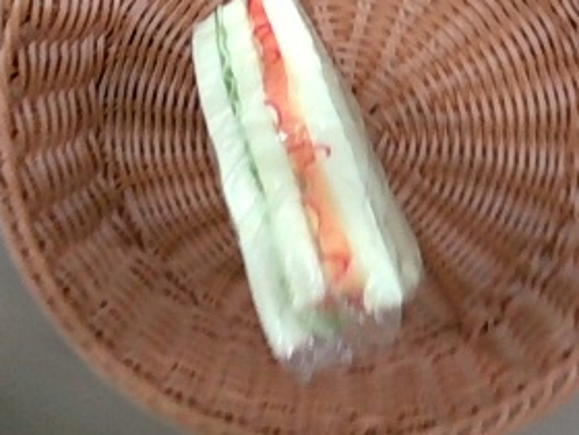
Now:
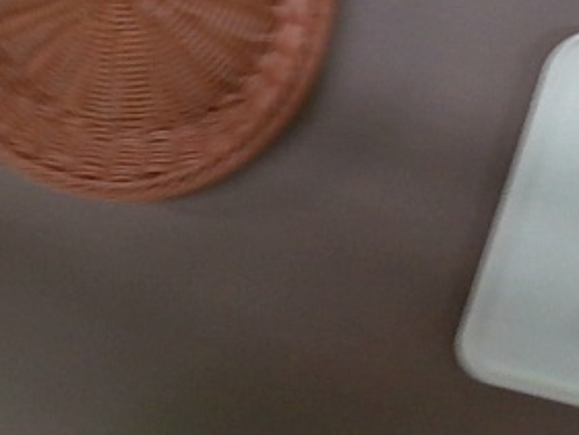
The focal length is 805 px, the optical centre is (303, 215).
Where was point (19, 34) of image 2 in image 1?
[168, 208]
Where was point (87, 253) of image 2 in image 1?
out of view
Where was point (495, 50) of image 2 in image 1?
out of view
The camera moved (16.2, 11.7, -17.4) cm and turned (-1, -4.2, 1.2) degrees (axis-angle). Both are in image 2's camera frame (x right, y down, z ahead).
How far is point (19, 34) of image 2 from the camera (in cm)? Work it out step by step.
Match in image 1: (168, 208)
Lens distortion: small
Without the rotation = (168, 208) rotated by (1, 4.2, -1.2) degrees = (228, 196)
Parallax in x = 228 - 19 = 209 px
Pixels from centre = 228 - 303 = -75 px
Depth = (focal length · move right - pixels from centre · move ahead) / parallax = (805 · 16.2 - (-75) · (-17.4)) / 209 = (13041 - 1305) / 209 = 11736 / 209 = 56.2 cm
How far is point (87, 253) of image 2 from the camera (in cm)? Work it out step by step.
Match in image 1: out of view, so can't triangulate
Depth by eye ≈ 61.8 cm
